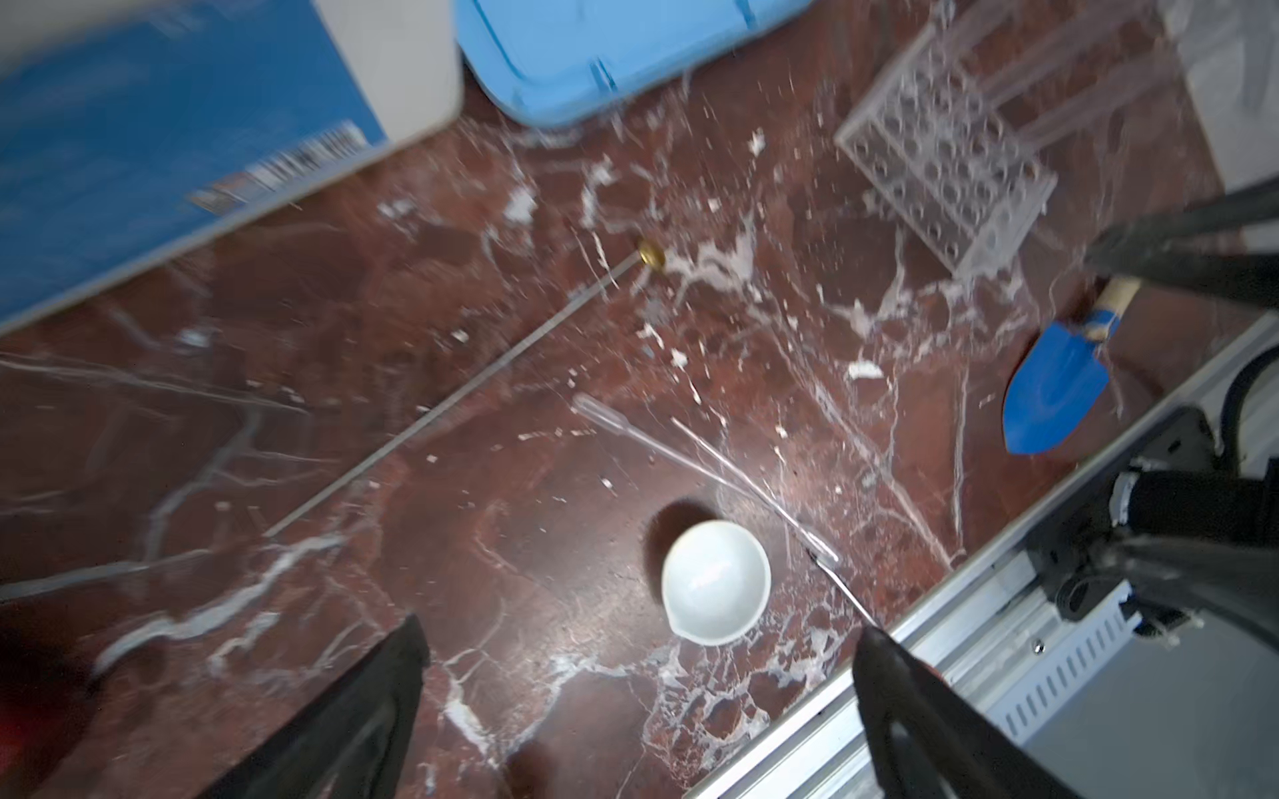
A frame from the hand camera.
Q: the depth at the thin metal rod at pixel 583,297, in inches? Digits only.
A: 10.4
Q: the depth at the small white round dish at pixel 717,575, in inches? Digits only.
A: 10.5
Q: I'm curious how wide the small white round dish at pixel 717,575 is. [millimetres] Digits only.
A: 65
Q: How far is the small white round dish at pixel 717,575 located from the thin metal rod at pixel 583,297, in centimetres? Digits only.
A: 17.3
